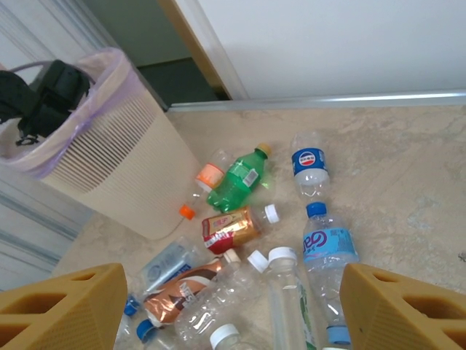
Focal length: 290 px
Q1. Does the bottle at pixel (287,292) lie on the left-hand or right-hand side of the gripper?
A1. right

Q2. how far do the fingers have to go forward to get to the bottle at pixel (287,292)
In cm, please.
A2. 19.9 cm

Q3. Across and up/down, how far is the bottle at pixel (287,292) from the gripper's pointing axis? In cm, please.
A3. right 7.1 cm / down 23.7 cm

